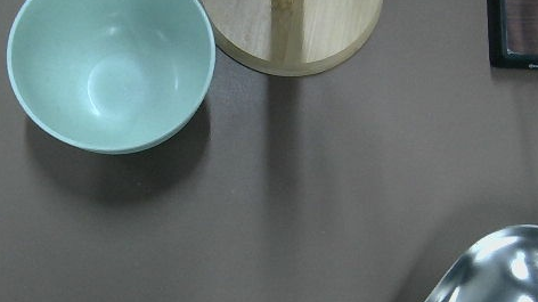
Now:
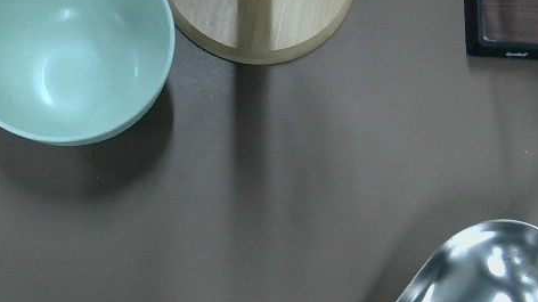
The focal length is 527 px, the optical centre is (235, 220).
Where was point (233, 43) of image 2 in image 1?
[266, 57]
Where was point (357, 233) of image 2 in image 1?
[385, 237]
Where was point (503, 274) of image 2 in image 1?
[526, 277]
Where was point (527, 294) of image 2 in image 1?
out of view
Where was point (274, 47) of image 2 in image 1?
[305, 60]
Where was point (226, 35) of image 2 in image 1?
[260, 49]
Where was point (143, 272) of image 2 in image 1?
[181, 273]
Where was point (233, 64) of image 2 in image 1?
[266, 76]
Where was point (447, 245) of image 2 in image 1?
[472, 249]
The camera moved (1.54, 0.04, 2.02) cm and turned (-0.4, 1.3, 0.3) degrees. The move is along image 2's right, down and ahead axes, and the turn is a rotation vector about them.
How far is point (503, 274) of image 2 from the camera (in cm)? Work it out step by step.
In image 1: (526, 277)
Lens distortion: small
Corrected for the turn = (526, 277) rotated by (0.4, -1.3, -0.3) degrees = (511, 271)
Shift in x = 511 − 503 = 8 px, too small to triangulate
Depth by eye ≈ 35.0 cm
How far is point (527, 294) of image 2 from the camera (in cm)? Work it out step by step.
In image 1: out of view, so can't triangulate
Depth by eye ≈ 34.5 cm
